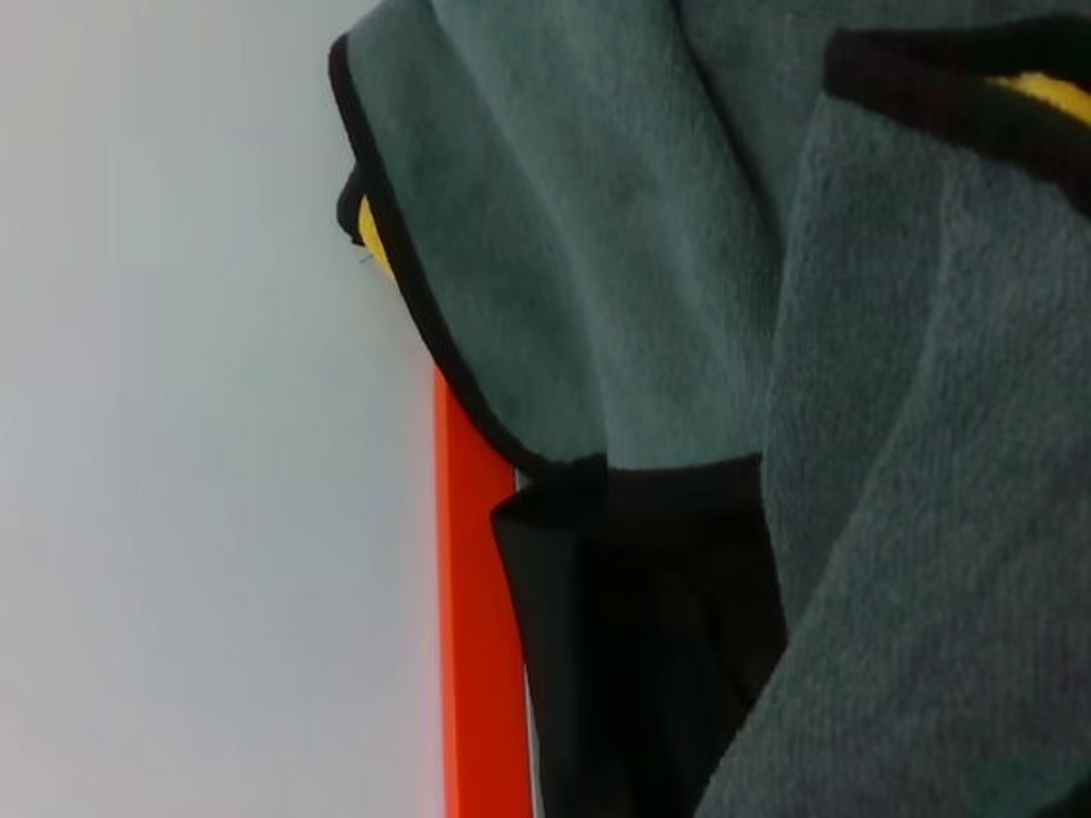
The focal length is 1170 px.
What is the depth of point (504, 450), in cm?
33.1
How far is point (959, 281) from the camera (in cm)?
18.1
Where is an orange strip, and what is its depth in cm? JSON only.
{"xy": [483, 659], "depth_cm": 32.7}
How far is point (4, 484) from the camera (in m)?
0.31
